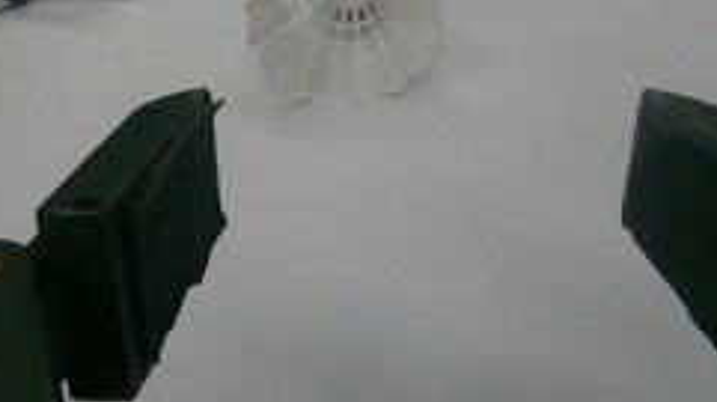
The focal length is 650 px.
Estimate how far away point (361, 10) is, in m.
0.225
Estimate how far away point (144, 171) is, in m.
0.077
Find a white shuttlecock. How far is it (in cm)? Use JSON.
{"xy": [343, 7], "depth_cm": 22.5}
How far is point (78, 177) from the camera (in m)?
0.075
